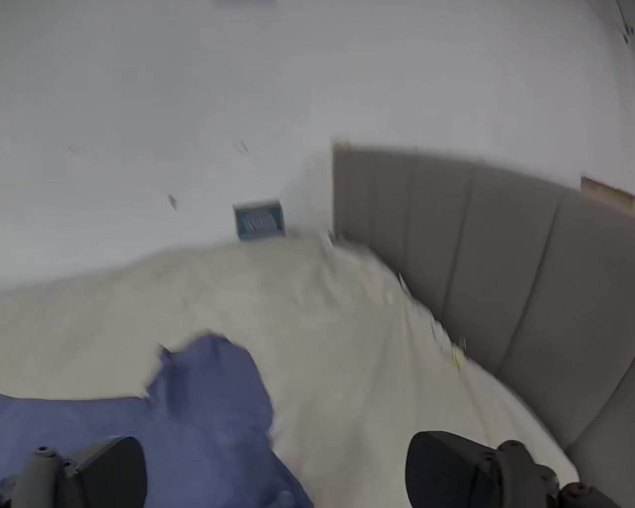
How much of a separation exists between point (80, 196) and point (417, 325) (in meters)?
1.18

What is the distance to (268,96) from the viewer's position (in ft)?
3.09

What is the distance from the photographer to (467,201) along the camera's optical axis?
43.7cm

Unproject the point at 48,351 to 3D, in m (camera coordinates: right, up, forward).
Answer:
(-0.649, -0.206, 0.436)

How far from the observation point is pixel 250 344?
51.7cm

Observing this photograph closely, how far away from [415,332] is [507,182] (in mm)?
315

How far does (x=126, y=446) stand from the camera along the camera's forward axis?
6.2 centimetres

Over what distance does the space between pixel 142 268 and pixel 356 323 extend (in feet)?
2.81

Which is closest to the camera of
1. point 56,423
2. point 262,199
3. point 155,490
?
point 155,490

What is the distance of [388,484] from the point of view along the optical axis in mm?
251

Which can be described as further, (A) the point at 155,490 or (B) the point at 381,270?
(B) the point at 381,270

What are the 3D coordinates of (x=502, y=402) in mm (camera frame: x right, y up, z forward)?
(286, -201, 323)

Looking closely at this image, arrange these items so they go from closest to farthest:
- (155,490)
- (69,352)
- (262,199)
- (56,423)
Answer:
(155,490) → (56,423) → (69,352) → (262,199)

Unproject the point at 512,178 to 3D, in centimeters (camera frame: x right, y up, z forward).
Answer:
(28.9, 12.2, 35.2)

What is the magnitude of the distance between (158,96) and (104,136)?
0.24 m

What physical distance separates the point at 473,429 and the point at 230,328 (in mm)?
503

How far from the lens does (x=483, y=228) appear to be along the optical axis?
1.316 ft

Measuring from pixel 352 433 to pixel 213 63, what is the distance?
1151 mm

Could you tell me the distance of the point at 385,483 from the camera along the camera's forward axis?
25.2cm

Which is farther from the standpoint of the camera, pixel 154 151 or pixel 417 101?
pixel 417 101

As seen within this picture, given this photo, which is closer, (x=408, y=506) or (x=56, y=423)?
(x=408, y=506)

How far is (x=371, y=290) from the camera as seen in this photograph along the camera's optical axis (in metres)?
0.68

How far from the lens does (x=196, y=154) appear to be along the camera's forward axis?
0.92 metres
